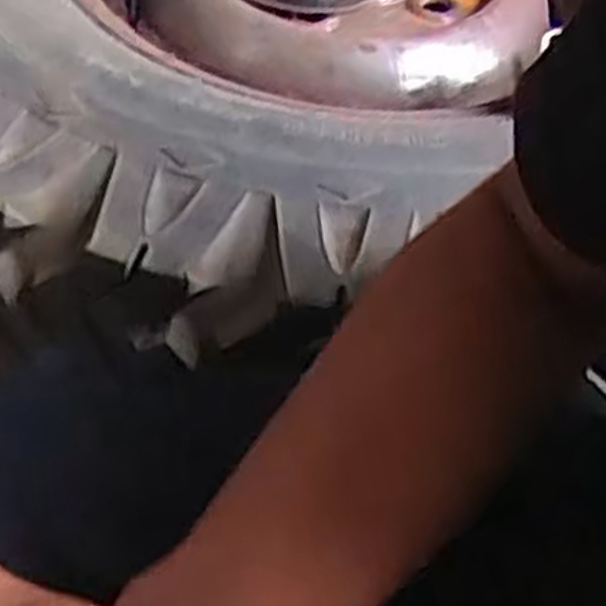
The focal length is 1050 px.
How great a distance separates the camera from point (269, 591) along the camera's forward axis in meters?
0.31

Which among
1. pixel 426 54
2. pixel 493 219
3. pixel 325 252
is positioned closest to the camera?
pixel 493 219

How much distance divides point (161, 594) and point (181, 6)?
497 mm

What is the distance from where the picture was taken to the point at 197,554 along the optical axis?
0.33 m

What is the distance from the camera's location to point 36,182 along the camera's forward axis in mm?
530

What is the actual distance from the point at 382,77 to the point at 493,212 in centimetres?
26.9

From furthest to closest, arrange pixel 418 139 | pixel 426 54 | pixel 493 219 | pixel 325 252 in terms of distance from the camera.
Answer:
pixel 426 54
pixel 418 139
pixel 325 252
pixel 493 219

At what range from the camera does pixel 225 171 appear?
53.5 centimetres

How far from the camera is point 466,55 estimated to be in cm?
69.9

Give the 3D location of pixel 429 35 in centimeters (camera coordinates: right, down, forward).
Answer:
(8.6, -18.2, 70.4)

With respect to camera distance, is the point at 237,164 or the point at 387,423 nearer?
the point at 387,423

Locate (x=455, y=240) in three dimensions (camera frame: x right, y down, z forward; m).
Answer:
(0.062, -0.026, 0.431)

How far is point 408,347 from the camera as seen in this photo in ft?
1.34

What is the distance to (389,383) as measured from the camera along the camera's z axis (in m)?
0.40

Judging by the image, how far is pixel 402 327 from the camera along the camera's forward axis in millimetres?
414

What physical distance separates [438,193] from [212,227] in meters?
0.12

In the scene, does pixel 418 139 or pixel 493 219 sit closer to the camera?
pixel 493 219

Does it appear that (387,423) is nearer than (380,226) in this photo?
Yes

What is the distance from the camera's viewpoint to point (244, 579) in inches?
12.41

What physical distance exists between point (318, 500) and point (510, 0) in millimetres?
514

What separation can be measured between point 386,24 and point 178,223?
0.916 feet

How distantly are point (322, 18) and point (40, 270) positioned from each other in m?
0.29

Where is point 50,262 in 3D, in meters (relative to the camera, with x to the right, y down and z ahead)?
(-0.131, -0.021, 0.541)
